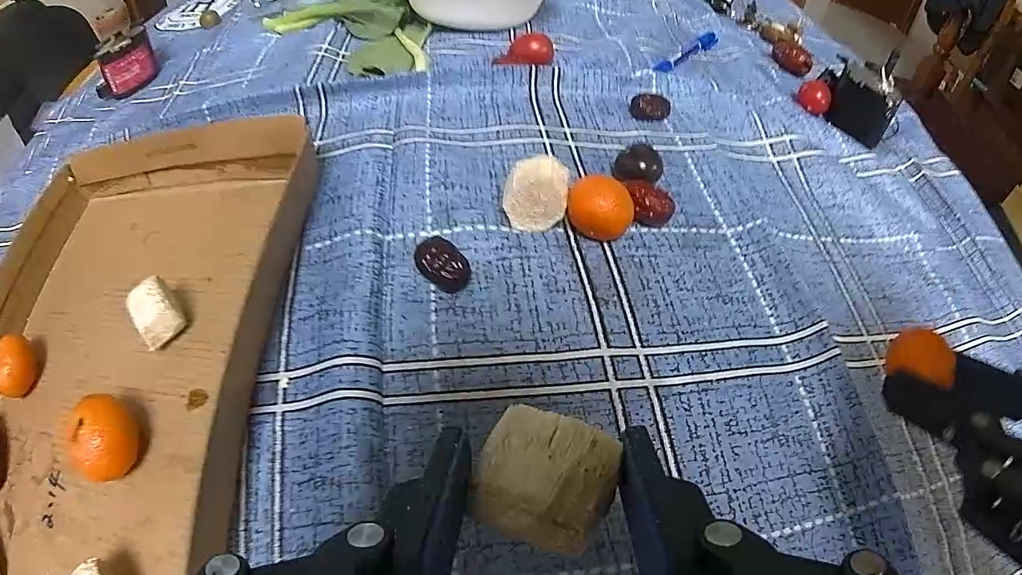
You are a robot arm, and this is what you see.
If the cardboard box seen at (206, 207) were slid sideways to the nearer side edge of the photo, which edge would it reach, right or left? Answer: Left
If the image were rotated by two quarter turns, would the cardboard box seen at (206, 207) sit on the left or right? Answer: Right
